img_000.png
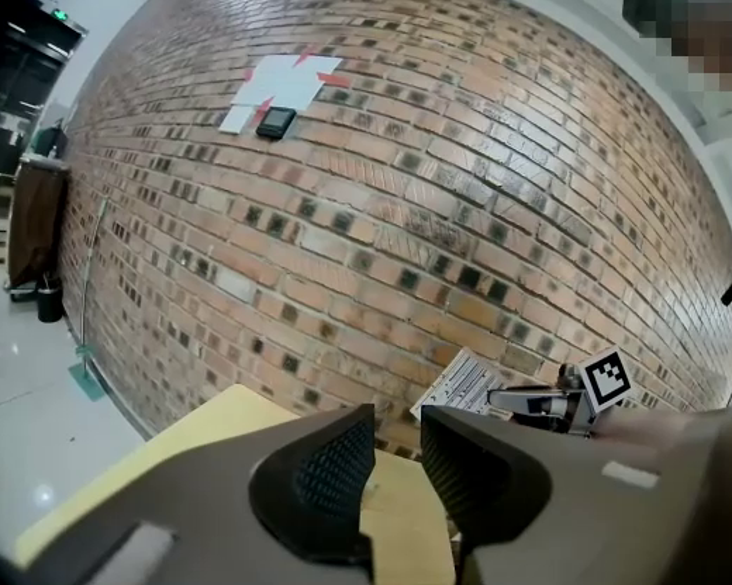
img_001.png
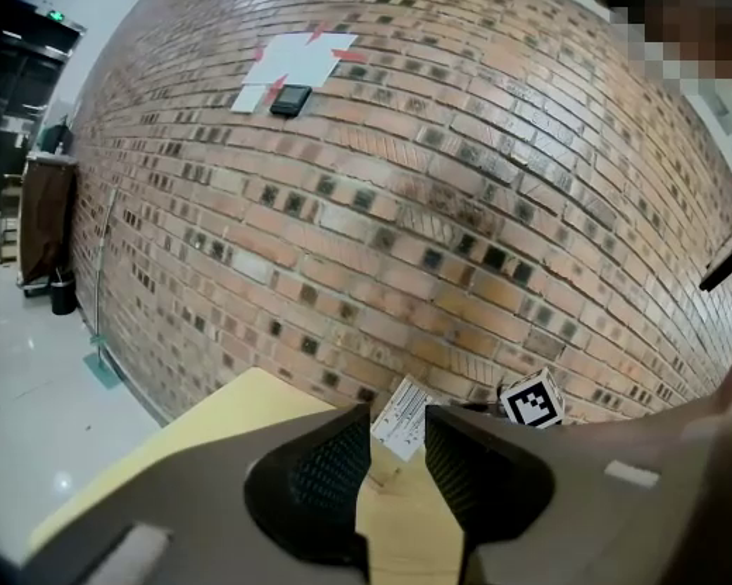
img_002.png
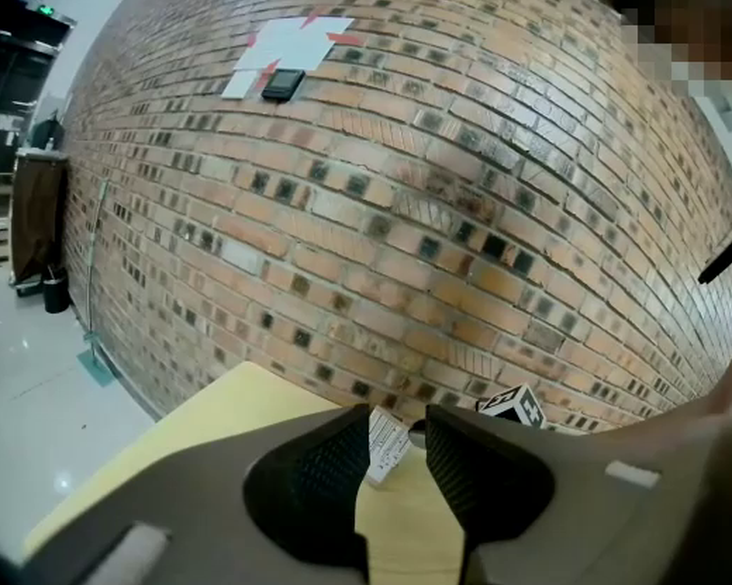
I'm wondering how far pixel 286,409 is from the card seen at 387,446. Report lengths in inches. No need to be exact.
In the real scene, the card seen at 387,446 and pixel 286,409 are separated by 10 inches, point to point.

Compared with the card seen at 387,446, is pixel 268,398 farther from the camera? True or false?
true

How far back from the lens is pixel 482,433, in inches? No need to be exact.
In camera coordinates, pixel 482,433 has a depth of 2 inches.

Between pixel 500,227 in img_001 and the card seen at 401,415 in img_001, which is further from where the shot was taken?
Seen from the camera, of the card seen at 401,415 in img_001 and pixel 500,227 in img_001 the further one is pixel 500,227 in img_001.

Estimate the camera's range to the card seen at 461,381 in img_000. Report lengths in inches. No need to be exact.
Relative to the camera, the card seen at 461,381 in img_000 sits at a depth of 11 inches.

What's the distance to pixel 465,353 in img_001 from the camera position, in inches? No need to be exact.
Pixel 465,353 in img_001 appears at a camera distance of 17 inches.

